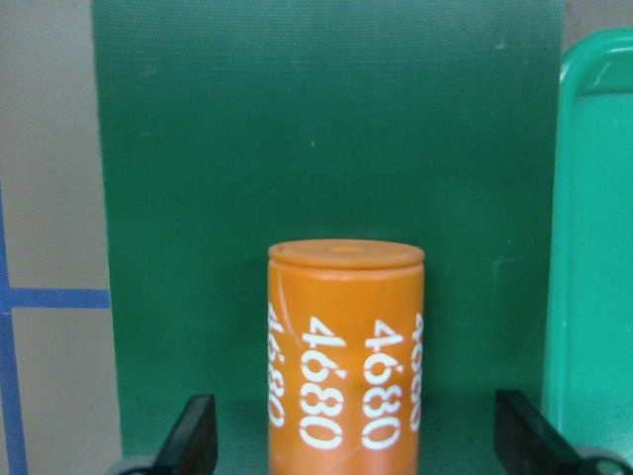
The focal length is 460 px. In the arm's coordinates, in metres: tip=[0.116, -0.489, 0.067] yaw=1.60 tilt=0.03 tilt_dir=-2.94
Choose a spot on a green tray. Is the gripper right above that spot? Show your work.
Green tray: at (587, 388)
Where the gripper would land: (352, 403)
Offset right in the picture ~ 0.123 m
Offset up in the picture ~ -0.027 m (as if seen from straight overhead; perspective puts the point's pixel above the landing spot)
Picture right, in the arm's axes = (cos(yaw), sin(yaw)) = (cos(1.60), sin(1.60)) = (-0.029, 1.000)
Picture up, in the arm's axes = (-sin(yaw), cos(yaw)) = (-1.000, -0.029)
Move = offset right * picture right + offset up * picture up = 0.123 * (-0.029, 1.000) + (-0.027) * (-1.000, -0.029) = (0.023, 0.124) m
New position = tip + move = (0.116, -0.489) + (0.023, 0.124) = (0.139, -0.365) m
Distance to move = sqrt(0.023**2 + 0.124**2) = 0.126 m
Lined up (within 0.02 m)? 0.126 >= 0.02, so no
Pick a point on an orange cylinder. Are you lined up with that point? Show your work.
Orange cylinder: at (346, 324)
Where the gripper would land: (352, 403)
Offset right in the picture ~ -0.003 m
Offset up in the picture ~ 0.038 m
Picture right, in the arm's axes = (cos(yaw), sin(yaw)) = (cos(1.60), sin(1.60)) = (-0.029, 1.000)
Picture up, in the arm's axes = (-sin(yaw), cos(yaw)) = (-1.000, -0.029)
Move = offset right * picture right + offset up * picture up = -0.003 * (-0.029, 1.000) + 0.038 * (-1.000, -0.029) = (-0.038, -0.004) m
New position = tip + move = (0.116, -0.489) + (-0.038, -0.004) = (0.078, -0.493) m
Distance to move = sqrt((-0.038)**2 + (-0.004)**2) = 0.038 m
Lined up (within 0.02 m)? 0.038 >= 0.02, so no
